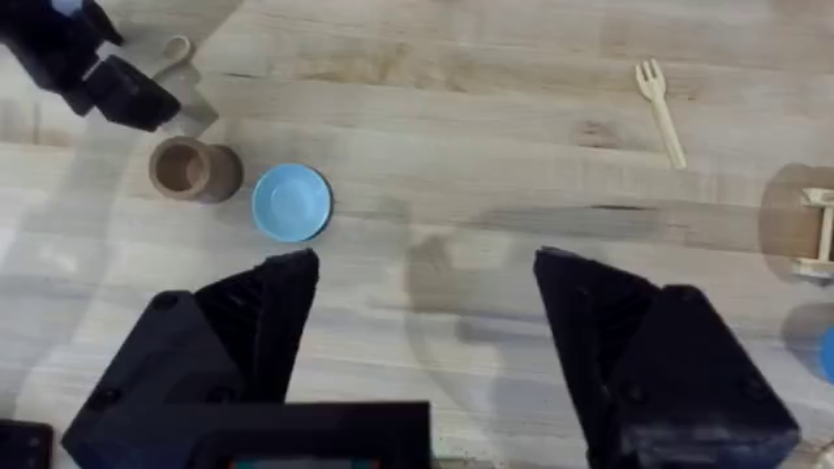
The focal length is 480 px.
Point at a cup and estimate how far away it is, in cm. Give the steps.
Pixel: (194, 170)
Edge pixels: (189, 201), (201, 141)
Apparent span = √((201 - 189)² + (201 - 141)²) = 61 px
Physical span ≈ 5.6 cm
Distance from the camera = focal length · physical span / apparent span = 480 · 5.6 / 61 = 44.1 cm
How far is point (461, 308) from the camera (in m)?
0.479
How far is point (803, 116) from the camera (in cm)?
47.1
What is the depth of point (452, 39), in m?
0.485
